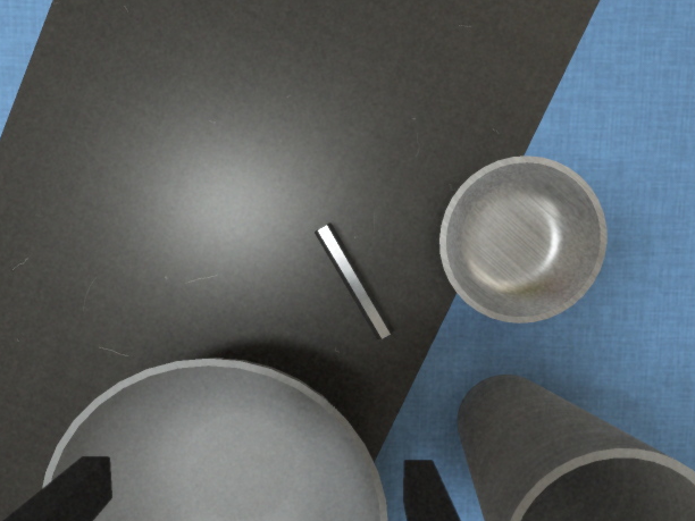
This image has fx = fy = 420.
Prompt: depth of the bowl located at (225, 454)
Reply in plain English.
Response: Approximately 8.7 inches.

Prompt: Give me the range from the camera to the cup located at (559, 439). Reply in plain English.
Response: 5.6 inches from the camera.

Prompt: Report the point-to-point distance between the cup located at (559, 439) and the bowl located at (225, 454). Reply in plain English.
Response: approx 6.3 inches

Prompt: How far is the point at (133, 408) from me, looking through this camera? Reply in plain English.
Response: Roughly 7.6 inches from the viewpoint.

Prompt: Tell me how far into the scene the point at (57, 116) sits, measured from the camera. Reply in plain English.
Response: The point at (57, 116) sits about 8.2 inches away.

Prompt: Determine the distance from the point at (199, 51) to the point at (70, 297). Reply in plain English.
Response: roughly 5.5 inches

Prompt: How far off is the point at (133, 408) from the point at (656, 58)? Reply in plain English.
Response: 11.9 inches

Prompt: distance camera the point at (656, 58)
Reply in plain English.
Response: Around 8.2 inches.

